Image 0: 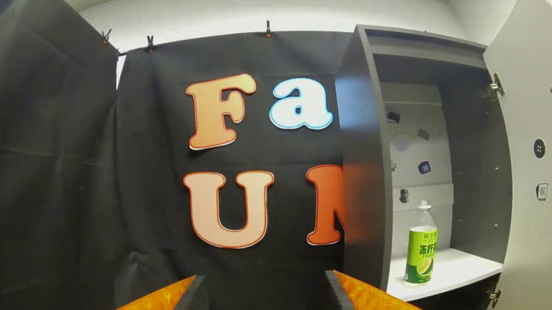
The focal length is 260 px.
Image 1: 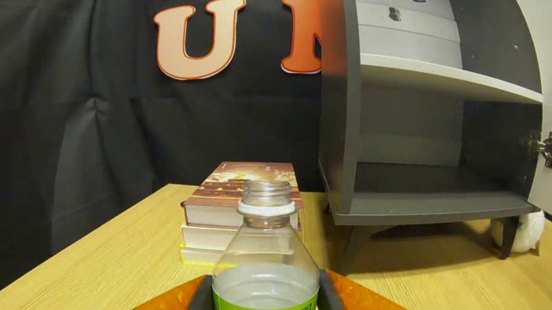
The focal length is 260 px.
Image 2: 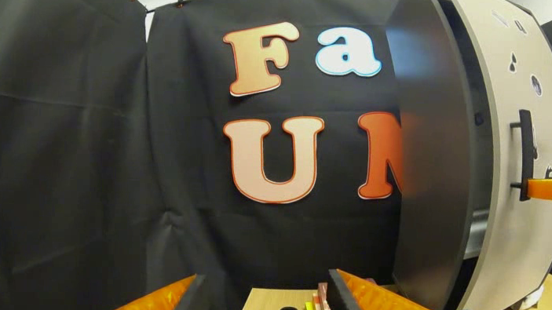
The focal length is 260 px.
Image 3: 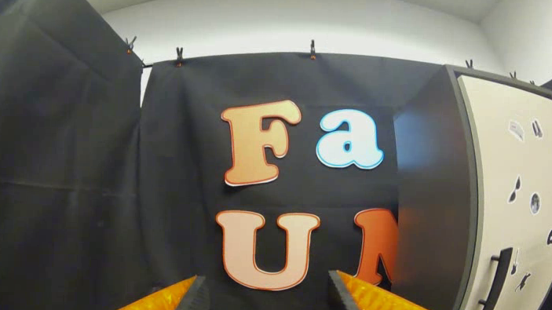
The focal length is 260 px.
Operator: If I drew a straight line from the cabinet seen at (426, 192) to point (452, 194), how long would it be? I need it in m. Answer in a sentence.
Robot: The 3D distance between the cabinet seen at (426, 192) and point (452, 194) comes to 0.11 meters.
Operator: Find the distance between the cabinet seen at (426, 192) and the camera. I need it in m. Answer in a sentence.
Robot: The distance from the camera to the cabinet seen at (426, 192) comes out to 0.49 meters.
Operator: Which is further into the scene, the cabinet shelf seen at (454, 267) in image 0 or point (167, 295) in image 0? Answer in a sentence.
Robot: For the cabinet shelf seen at (454, 267) in image 0 versus point (167, 295) in image 0, the deeper object is the cabinet shelf seen at (454, 267) in image 0.
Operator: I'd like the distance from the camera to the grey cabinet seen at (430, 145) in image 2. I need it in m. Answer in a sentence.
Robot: From where the picture was taken, the grey cabinet seen at (430, 145) in image 2 is about 0.49 meters away.
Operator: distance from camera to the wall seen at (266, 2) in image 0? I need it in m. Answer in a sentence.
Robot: The distance from the camera to the wall seen at (266, 2) in image 0 comes out to 1.52 meters.
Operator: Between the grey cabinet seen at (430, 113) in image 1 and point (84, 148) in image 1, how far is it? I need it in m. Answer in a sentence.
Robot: The grey cabinet seen at (430, 113) in image 1 lies at a distance from point (84, 148) in image 1 of about 1.02 meters.
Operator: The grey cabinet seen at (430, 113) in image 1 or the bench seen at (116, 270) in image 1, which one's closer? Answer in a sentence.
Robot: From the camera's viewpoint, the closer of the bench seen at (116, 270) in image 1 and the grey cabinet seen at (430, 113) in image 1 is the bench.
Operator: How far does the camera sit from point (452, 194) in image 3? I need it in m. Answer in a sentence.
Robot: From the lens, point (452, 194) in image 3 is about 0.38 meters away.
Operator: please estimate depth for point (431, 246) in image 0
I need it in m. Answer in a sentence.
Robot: The camera sees point (431, 246) in image 0 at a depth of 0.42 meters.
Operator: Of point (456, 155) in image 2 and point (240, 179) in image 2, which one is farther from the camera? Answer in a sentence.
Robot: Checking point (240, 179) in image 2 against point (456, 155) in image 2, the farther from the camera turns out to be point (240, 179) in image 2.
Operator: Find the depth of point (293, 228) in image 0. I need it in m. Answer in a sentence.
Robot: The image puts point (293, 228) in image 0 at a depth of 0.86 meters.
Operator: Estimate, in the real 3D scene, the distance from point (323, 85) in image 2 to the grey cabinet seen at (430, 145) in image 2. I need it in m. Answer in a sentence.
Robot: The direct distance between point (323, 85) in image 2 and the grey cabinet seen at (430, 145) in image 2 works out to 0.46 meters.
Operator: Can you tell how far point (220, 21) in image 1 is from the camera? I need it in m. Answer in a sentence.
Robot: Seen from the camera, point (220, 21) in image 1 lies at a depth of 0.69 meters.
